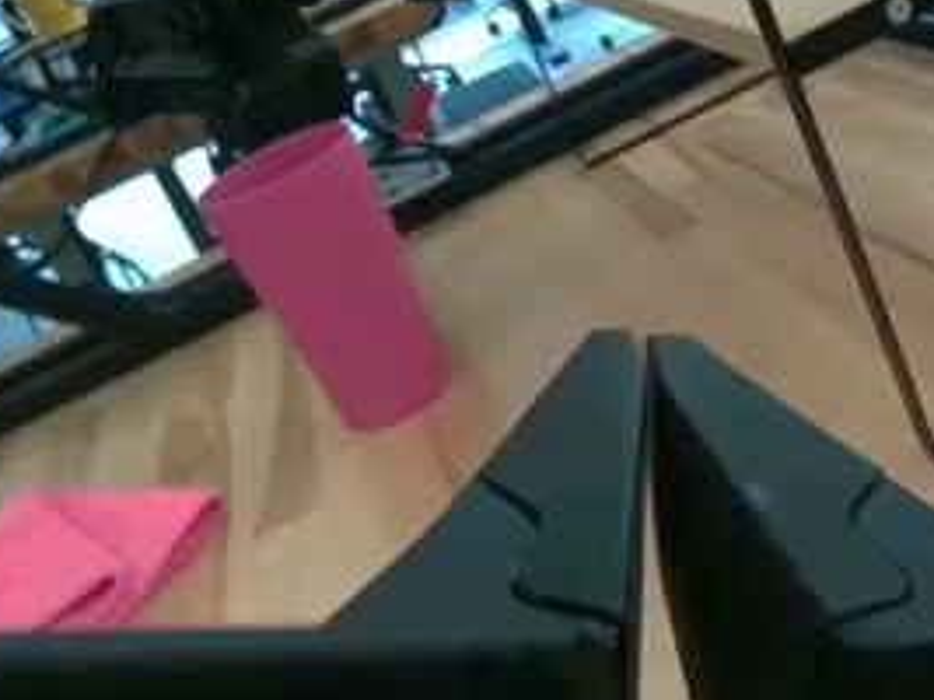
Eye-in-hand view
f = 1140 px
Measure the tall pink-red tumbler for me, longest side.
a. 0.10 metres b. 0.21 metres c. 0.14 metres
Answer: c.
Can you estimate how wide the tall pink-red tumbler actually is?
a. 0.09 metres b. 0.06 metres
Answer: b.
From the mug seen at (40, 8), how far is the tall pink-red tumbler seen at (295, 204)?
a. 0.43 metres b. 1.74 metres c. 0.86 metres
Answer: b.
which of the tall pink-red tumbler and the mug seen at (40, 8) does the camera see from farther away
a. the mug b. the tall pink-red tumbler
Answer: a.
